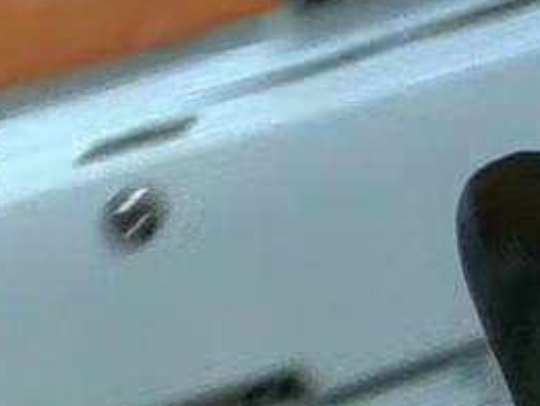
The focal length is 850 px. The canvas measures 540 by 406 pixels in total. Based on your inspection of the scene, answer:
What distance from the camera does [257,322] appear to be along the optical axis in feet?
1.148

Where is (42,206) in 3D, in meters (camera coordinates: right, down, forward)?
(-0.077, 0.001, 0.280)

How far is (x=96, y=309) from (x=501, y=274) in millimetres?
240

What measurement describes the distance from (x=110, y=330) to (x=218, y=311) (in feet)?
0.142

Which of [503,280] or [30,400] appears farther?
[30,400]

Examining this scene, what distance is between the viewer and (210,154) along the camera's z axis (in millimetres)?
294

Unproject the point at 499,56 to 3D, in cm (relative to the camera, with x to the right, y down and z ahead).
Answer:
(8.2, -5.3, 31.7)

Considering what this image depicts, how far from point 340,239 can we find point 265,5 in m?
0.101

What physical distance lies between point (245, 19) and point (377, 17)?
0.052 m

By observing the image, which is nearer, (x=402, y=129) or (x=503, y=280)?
(x=503, y=280)

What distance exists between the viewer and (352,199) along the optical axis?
0.330 m

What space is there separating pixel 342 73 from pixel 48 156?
10.8 centimetres

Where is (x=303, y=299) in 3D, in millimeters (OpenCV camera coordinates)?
(12, 39, 351)

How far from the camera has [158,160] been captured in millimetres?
287

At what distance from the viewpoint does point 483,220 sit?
0.325ft

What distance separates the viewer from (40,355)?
317mm

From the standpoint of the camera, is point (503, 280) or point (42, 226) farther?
point (42, 226)

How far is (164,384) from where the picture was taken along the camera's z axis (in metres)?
0.352

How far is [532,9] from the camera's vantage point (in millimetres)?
327

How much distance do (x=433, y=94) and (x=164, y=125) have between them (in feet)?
0.324

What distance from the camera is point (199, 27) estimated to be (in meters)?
0.280
